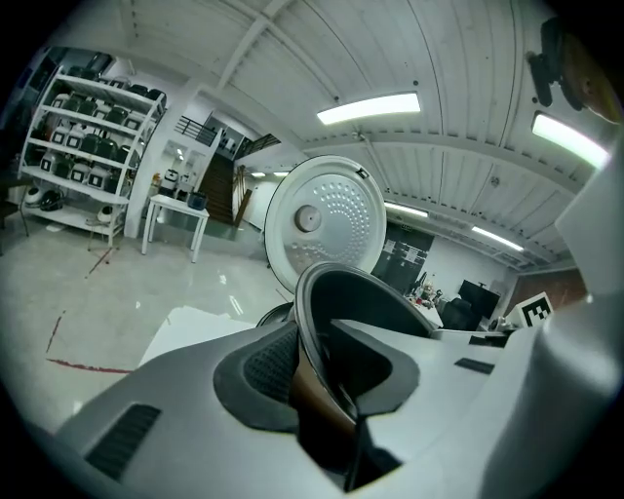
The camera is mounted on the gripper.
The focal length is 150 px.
Prompt: Looking at this photo, what's the depth of pixel column 323, row 135?
1: 2.4 m
2: 1.7 m
Response: 1

Prompt: How far off is pixel column 290, row 246 from pixel column 318, row 135?
1: 7.0 m
2: 4.7 m
3: 3.1 m
4: 2.1 m
Response: 3

Prompt: Find the depth of pixel column 427, row 153.
1: 3.1 m
2: 5.9 m
3: 1.6 m
4: 11.2 m
Response: 3

Prompt: Compare the depth of pixel column 318, row 135 and pixel column 397, row 192; which is closer to the camera?
1: pixel column 397, row 192
2: pixel column 318, row 135
Response: 2

Prompt: How far back from the lens is pixel column 202, row 211?
1: 3.8 m
2: 1.7 m
Response: 2

Prompt: Of the two, pixel column 290, row 246 and pixel column 369, row 139, which one is farther back?
1: pixel column 369, row 139
2: pixel column 290, row 246
Response: 1

Prompt: Could you work out the distance between pixel column 397, row 192 and pixel column 323, row 135?
1: 1.5 m
2: 2.2 m
3: 4.6 m
4: 3.2 m
Response: 2

